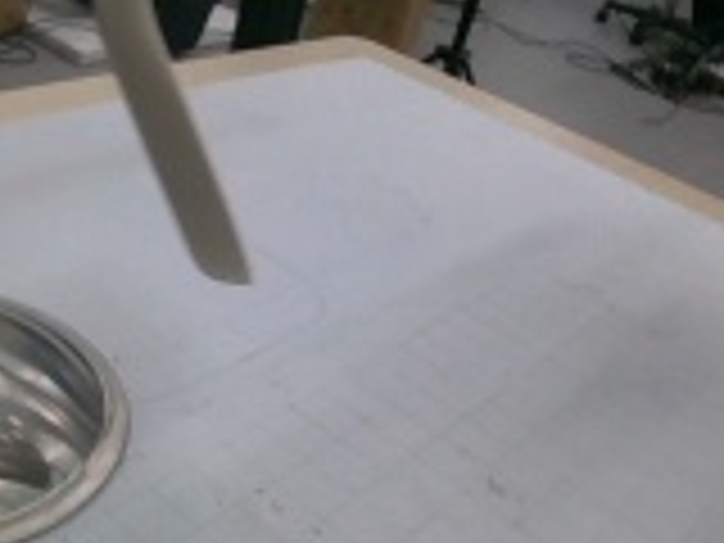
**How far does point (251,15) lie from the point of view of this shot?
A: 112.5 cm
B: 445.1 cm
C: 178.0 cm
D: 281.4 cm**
C: 178.0 cm

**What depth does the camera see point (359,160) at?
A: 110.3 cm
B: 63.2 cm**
B: 63.2 cm

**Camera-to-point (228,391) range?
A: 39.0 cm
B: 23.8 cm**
A: 39.0 cm

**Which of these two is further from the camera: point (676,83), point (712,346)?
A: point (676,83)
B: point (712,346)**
A: point (676,83)

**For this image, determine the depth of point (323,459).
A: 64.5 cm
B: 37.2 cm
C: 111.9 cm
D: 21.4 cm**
B: 37.2 cm

